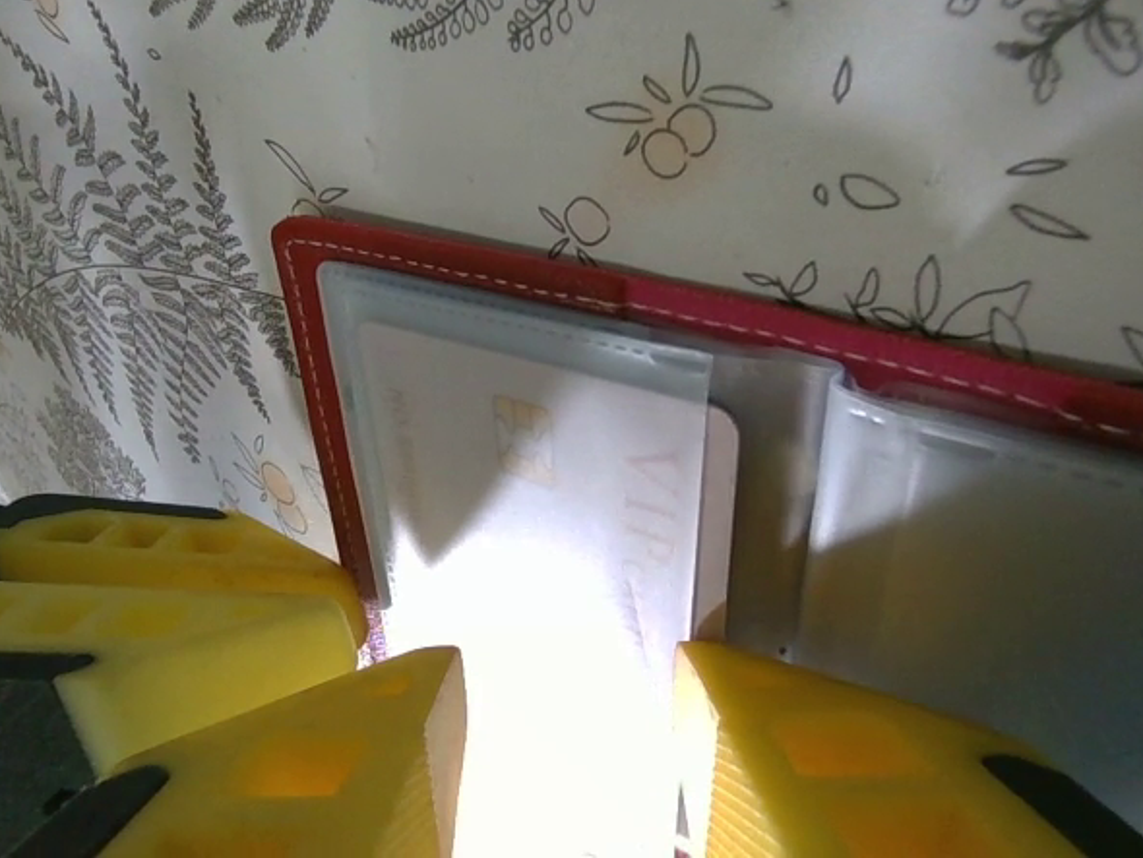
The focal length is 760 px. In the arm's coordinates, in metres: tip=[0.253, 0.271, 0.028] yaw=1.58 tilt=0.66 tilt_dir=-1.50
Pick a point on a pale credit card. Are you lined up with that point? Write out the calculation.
Pale credit card: pixel (541, 485)
Going straight down, the gripper lands at: (616, 633)
Error right in the image ~ -0.012 m
Error up in the image ~ 0.019 m
Image right, in the arm's axes = (cos(yaw), sin(yaw)) = (cos(1.58), sin(1.58)) = (-0.009, 1.000)
Image up, in the arm's axes = (-sin(yaw), cos(yaw)) = (-1.000, -0.009)
Move = error right * image right + error up * image up = -0.012 * (-0.009, 1.000) + 0.019 * (-1.000, -0.009) = (-0.019, -0.012) m
New position = tip + move = (0.253, 0.271) + (-0.019, -0.012) = (0.234, 0.259) m
Length of the move = sqrt((-0.019)**2 + (-0.012)**2) = 0.022 m
Lined up (within 0.02 m)? 0.022 >= 0.02, so no
